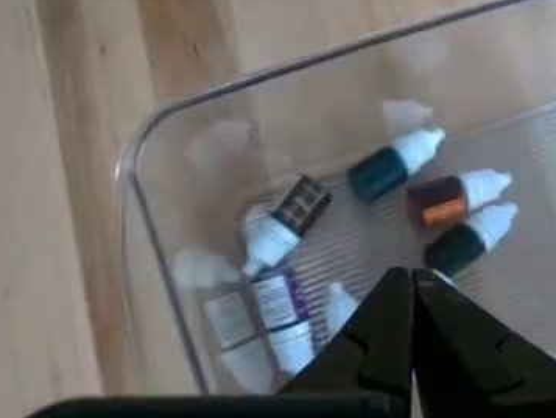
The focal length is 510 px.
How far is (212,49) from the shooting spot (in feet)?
0.812

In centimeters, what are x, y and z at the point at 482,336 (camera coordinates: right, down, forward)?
(2.9, 1.8, 6.9)

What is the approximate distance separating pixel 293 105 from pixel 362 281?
0.089 m

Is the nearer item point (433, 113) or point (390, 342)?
point (390, 342)

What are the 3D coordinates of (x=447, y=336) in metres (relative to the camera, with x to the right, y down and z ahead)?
(0.025, 0.019, 0.071)

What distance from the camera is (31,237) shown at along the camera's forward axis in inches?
9.42

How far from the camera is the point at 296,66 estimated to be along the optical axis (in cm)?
24.5

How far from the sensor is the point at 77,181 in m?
0.241

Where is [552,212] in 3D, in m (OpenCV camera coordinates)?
(0.135, 0.002, 0.229)

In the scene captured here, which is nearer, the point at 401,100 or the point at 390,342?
the point at 390,342

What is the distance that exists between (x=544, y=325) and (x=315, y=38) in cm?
17.8

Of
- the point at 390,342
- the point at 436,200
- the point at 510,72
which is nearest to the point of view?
the point at 390,342

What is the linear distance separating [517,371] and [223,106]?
0.205 m

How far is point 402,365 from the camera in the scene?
6.3 cm

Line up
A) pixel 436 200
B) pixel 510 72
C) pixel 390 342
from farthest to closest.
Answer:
pixel 510 72, pixel 436 200, pixel 390 342

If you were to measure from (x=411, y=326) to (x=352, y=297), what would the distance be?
15.1cm

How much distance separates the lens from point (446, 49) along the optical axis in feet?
0.798

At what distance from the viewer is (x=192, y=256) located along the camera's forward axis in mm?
234

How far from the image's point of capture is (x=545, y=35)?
0.242 meters

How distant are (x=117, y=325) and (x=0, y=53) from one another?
13.4 cm

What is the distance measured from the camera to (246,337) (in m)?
0.228

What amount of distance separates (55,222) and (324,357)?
202mm

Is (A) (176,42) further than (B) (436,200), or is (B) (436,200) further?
(A) (176,42)
